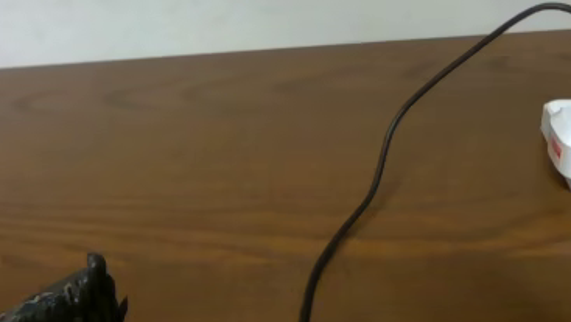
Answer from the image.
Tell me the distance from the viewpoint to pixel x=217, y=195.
Around 0.409m.
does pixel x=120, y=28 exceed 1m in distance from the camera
No.
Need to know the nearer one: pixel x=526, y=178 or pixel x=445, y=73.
The closer one is pixel x=526, y=178.
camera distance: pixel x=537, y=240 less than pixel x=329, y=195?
Yes.
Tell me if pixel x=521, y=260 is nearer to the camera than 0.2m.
No.
